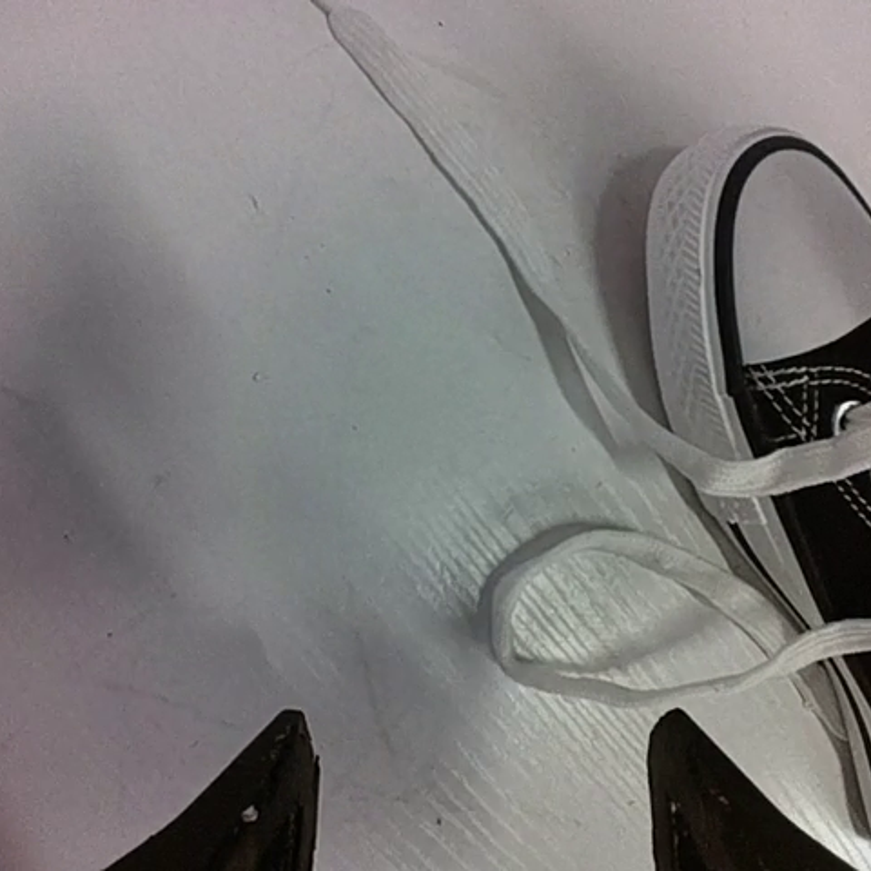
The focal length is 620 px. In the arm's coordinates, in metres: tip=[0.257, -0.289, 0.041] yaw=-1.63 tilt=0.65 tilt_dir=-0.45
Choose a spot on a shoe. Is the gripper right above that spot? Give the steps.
Shoe: pixel (797, 340)
Going straight down, the gripper lands at: (444, 681)
Gap right in the image ≈ 0.070 m
Gap up in the image ≈ 0.074 m
Image right, in the arm's axes = (cos(yaw), sin(yaw)) = (cos(-1.63), sin(-1.63)) = (-0.059, -0.998)
Image up, in the arm's axes = (-sin(yaw), cos(yaw)) = (0.998, -0.059)
Move = gap right × image right + gap up × image up = 0.070 × (-0.059, -0.998) + 0.074 × (0.998, -0.059) = (0.070, -0.074) m
New position = tip + move = (0.257, -0.289) + (0.070, -0.074) = (0.327, -0.363) m
Distance to move = √(0.070² + (-0.074)²) = 0.102 m
Lined up (within 0.02 m)? 0.102 ≥ 0.02, so no
